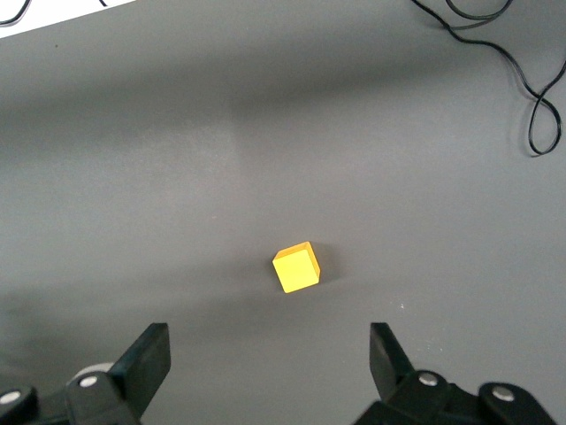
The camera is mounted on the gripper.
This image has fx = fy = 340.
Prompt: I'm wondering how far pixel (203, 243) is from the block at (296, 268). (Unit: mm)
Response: It comes to 159 mm.

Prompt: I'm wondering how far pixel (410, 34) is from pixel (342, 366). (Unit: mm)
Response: It comes to 488 mm.

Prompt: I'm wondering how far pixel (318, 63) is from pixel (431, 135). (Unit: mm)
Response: It comes to 183 mm.

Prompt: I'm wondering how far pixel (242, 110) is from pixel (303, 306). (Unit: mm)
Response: It comes to 308 mm.

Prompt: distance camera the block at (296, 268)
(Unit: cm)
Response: Close to 46.8 cm.

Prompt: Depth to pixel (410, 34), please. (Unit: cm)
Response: 45.1 cm.

